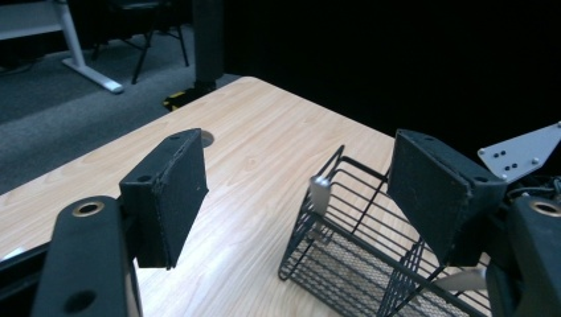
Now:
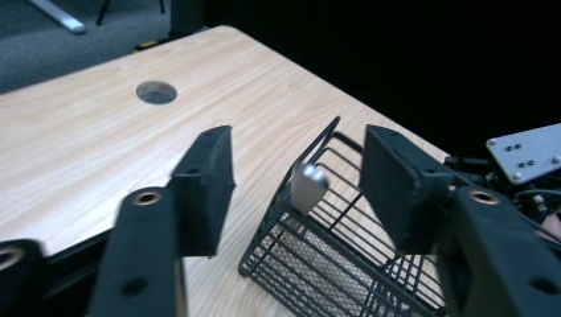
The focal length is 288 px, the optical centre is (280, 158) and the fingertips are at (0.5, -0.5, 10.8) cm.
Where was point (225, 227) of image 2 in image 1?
[264, 242]
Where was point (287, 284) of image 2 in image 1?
[323, 281]
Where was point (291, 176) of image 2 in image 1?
[310, 190]
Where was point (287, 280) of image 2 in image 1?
[322, 277]
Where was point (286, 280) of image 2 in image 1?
[321, 277]
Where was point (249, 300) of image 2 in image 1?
[289, 299]
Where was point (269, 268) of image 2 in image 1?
[306, 268]
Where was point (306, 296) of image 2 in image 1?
[338, 288]
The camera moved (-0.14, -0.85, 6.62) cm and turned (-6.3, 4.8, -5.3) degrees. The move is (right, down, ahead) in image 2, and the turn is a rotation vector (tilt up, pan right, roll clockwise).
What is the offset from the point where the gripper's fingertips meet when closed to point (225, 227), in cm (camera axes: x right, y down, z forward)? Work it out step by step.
Same point in image 1: (264, 242)
Lens distortion: small
With the camera's turn undone = (264, 242) rotated by (6.3, -4.8, 5.3) degrees = (234, 206)
Shift in y = 206 − 227 = -21 px
Pixels from centre = 206 − 158 = 48 px
Depth = (focal length × move down − pixels from centre × move ahead) ÷ shift = (288 × (-0.85) − 48 × 6.62) ÷ (-21) = (-244.8 − 317.76) ÷ (-21) = -562.56 ÷ (-21) = 26.8 cm
Right of the camera = (x − centre x) × depth ÷ focal length = (225 − 280) × 26.8 ÷ 288 = -5.1 cm
Down from the camera = (y − centre y) × depth ÷ focal length = (227 − 158) × 26.8 ÷ 288 = 6.4 cm
From the fingertips = (right, down, depth) − fingertips = (-5.1, 6.4, 26.8) − (0.5, -0.5, 10.8) = (-5.6, 6.9, 16.0) cm
Between the fingers? no
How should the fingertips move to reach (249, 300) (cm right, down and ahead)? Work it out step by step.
Same point in image 1: (289, 299)
Lens distortion: small
With the camera's turn undone = (289, 299) rotated by (6.3, -4.8, 5.3) degrees = (254, 261)
Shift in y = 261 − 300 = -39 px
Pixels from centre = 261 − 158 = 103 px
Depth = (focal length × move down − pixels from centre × move ahead) ÷ shift = (288 × (-0.85) − 103 × 6.62) ÷ (-39) = (-244.8 − 681.86) ÷ (-39) = -926.66 ÷ (-39) = 23.8 cm
Right of the camera = (x − centre x) × depth ÷ focal length = (249 − 280) × 23.8 ÷ 288 = -2.6 cm
Down from the camera = (y − centre y) × depth ÷ focal length = (300 − 158) × 23.8 ÷ 288 = 11.7 cm
From the fingertips = (right, down, depth) − fingertips = (-2.6, 11.7, 23.8) − (0.5, -0.5, 10.8) = (-3.1, 12.2, 13.0) cm
Between the fingers? no
